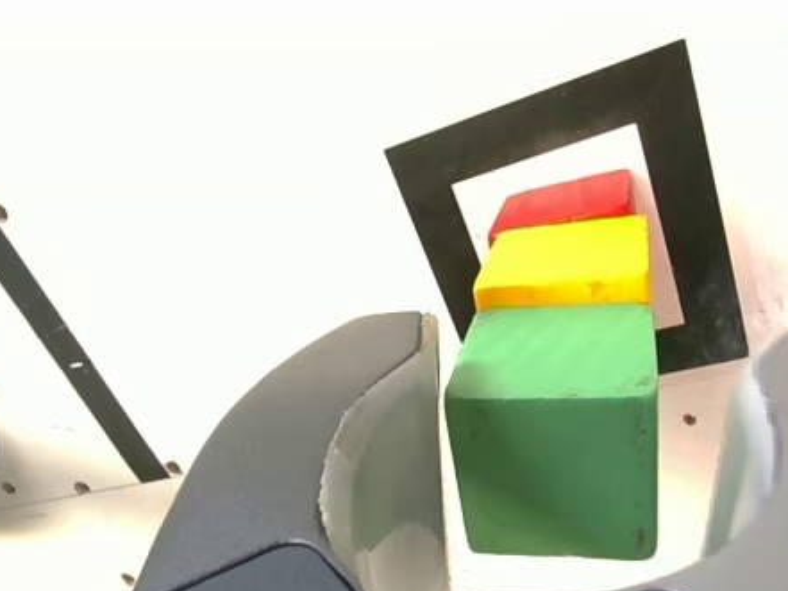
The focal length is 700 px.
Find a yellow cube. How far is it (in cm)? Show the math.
Position in the image: (583, 263)
Edges: (483, 266), (648, 259)
Size in pixels = √((648 - 483)² + (266 - 259)²) = 165 px
Physical size ≈ 3.9 cm
Depth = focal length · physical size / size in pixels = 700 · 3.9 / 165 = 16.5 cm
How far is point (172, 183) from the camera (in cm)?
25.8
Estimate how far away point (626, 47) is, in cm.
20.0
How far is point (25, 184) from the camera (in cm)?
27.4
